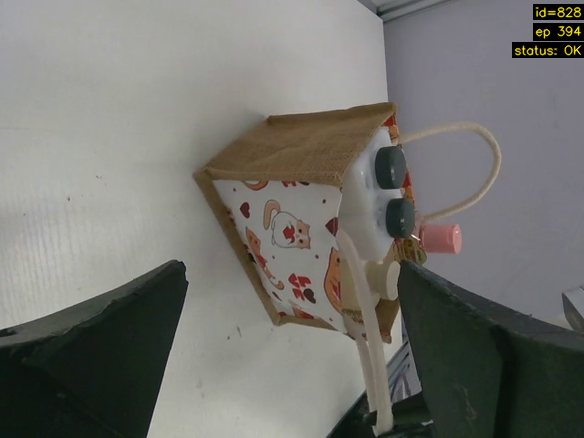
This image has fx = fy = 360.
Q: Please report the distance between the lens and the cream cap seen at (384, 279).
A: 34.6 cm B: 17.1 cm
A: A: 34.6 cm
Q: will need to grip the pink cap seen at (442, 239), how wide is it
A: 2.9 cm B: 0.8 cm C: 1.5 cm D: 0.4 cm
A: A: 2.9 cm
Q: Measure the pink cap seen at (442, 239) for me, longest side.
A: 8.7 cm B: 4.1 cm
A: B: 4.1 cm
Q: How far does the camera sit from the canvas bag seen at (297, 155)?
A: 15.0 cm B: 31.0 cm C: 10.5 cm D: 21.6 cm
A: B: 31.0 cm
